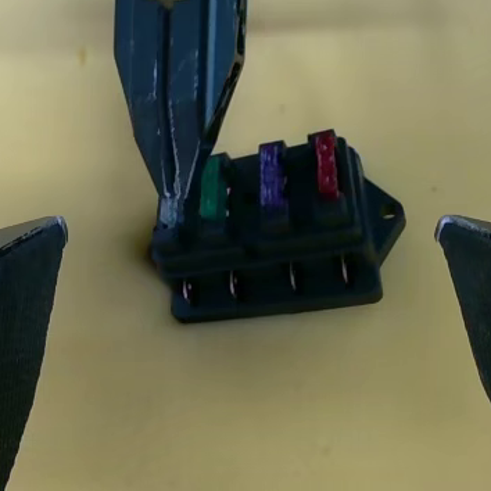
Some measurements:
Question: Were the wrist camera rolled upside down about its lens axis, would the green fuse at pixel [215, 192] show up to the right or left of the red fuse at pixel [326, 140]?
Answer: right

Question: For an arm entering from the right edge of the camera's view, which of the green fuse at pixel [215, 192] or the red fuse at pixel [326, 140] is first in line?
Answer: the red fuse

